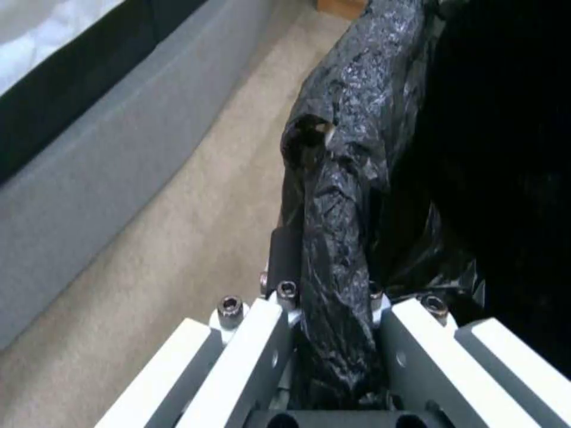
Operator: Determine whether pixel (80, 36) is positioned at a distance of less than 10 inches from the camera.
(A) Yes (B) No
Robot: (B) No
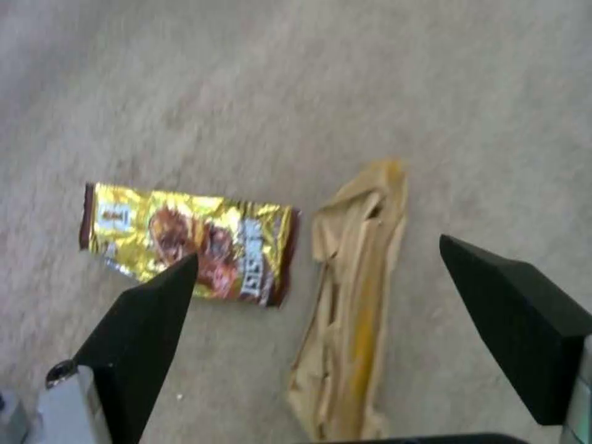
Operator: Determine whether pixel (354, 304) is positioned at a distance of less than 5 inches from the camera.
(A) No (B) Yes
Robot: (A) No
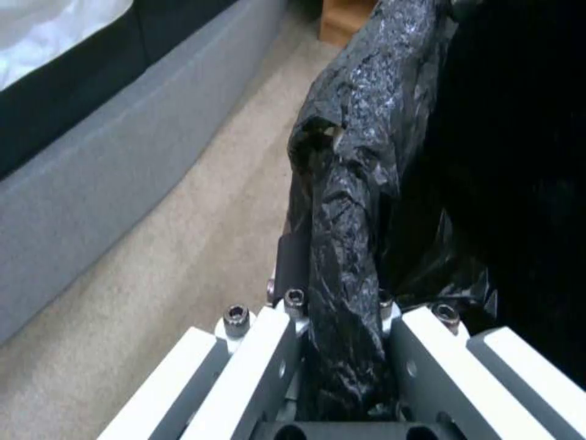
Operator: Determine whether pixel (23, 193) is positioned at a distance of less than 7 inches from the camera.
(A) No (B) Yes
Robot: (A) No
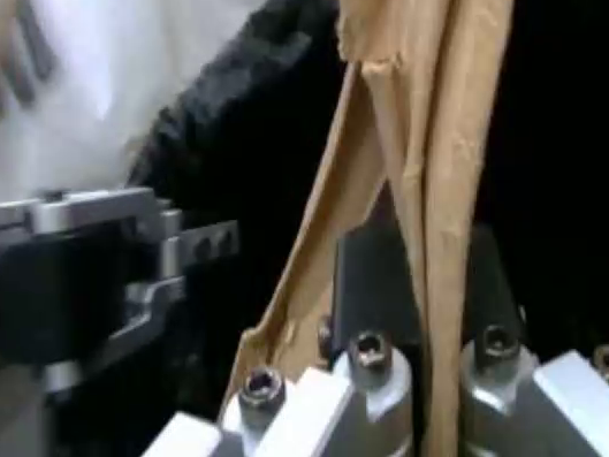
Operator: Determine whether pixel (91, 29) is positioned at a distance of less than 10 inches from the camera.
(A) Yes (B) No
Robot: (B) No
